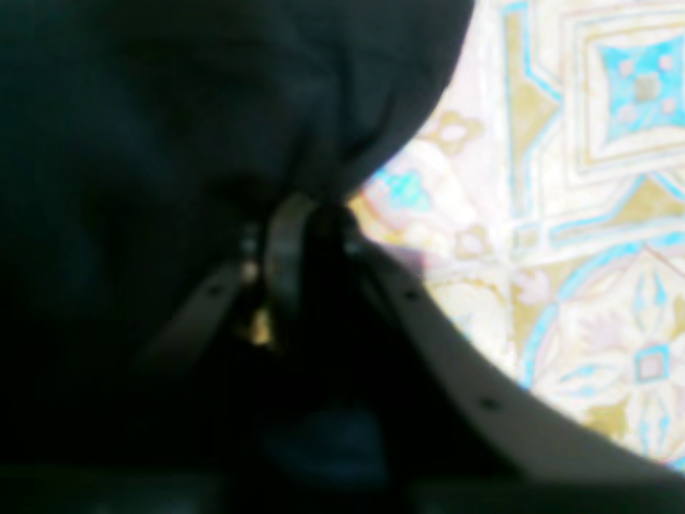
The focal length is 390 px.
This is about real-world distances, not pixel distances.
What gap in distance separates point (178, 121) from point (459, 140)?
0.278 feet

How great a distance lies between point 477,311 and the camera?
0.449 ft

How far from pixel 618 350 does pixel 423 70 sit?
118 millimetres

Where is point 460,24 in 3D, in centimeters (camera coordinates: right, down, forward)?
(3.5, -6.9, 11.9)

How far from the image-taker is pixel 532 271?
137mm

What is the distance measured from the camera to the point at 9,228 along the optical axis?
0.102 meters

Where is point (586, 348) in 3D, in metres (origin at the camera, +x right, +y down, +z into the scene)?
(0.085, 0.032, 0.144)

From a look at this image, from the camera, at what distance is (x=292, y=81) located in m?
0.108

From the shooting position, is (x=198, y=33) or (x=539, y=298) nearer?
(x=198, y=33)

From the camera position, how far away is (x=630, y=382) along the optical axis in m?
0.149

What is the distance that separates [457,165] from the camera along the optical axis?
0.127 meters

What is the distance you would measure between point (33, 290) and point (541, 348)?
0.164 meters

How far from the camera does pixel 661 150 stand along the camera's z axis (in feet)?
0.440

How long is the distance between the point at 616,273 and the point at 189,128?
0.479ft

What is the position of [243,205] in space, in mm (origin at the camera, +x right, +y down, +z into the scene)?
(-29, -15, 112)

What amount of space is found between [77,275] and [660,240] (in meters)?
0.187

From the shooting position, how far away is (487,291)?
0.136 meters

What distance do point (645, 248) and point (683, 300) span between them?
2.5 centimetres

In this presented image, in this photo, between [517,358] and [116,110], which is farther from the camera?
[517,358]

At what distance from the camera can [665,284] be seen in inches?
5.64

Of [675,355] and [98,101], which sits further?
[675,355]
